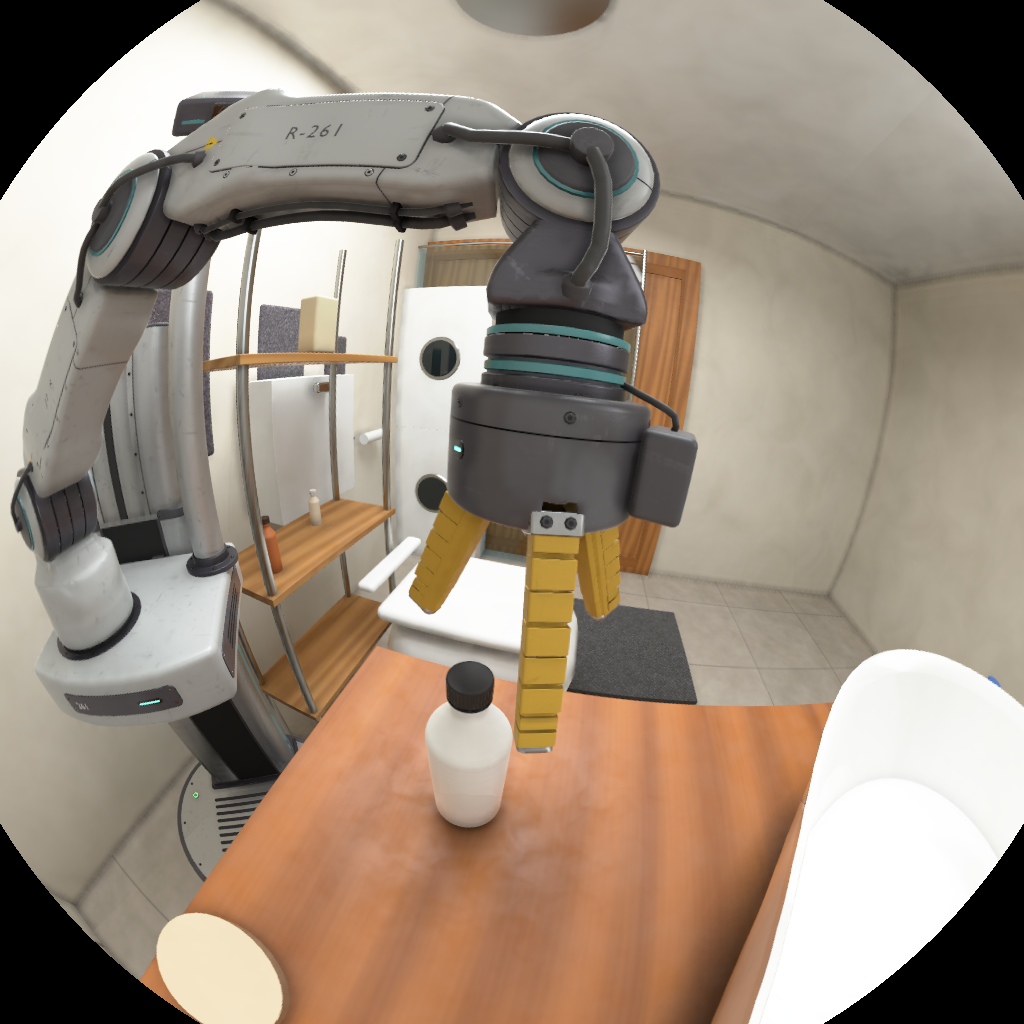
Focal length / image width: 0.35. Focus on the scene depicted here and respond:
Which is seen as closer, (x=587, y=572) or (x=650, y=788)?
(x=587, y=572)

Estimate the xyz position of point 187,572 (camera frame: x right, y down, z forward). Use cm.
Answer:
(-47.0, 8.8, 36.9)

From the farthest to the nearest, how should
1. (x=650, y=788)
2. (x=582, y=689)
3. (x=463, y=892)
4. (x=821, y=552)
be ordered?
(x=821, y=552)
(x=582, y=689)
(x=650, y=788)
(x=463, y=892)

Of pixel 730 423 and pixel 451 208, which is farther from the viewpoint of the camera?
pixel 730 423

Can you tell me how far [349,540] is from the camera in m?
0.935

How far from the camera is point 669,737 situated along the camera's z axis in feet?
1.098

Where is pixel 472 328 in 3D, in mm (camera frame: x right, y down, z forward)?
(-217, -1009, 1805)

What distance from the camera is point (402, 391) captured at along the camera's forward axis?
200.9 centimetres

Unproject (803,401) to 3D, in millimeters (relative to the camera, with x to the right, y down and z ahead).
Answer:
(1932, -732, 1768)

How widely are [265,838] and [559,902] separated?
257 mm

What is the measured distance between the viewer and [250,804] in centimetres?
53.0

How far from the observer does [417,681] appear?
398mm

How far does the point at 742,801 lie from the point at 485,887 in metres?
0.272

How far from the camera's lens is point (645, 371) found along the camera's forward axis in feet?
6.318

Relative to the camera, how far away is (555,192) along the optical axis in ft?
0.307

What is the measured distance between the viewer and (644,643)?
1671 mm

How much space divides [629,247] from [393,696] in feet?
7.923

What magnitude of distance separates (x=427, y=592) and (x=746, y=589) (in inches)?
108.41

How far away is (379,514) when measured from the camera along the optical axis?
44.10 inches

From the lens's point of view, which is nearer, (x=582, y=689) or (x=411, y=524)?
(x=582, y=689)

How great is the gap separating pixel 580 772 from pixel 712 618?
6.662 feet

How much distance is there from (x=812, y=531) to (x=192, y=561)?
3.170 metres

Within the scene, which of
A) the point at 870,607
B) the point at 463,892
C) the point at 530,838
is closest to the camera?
the point at 463,892
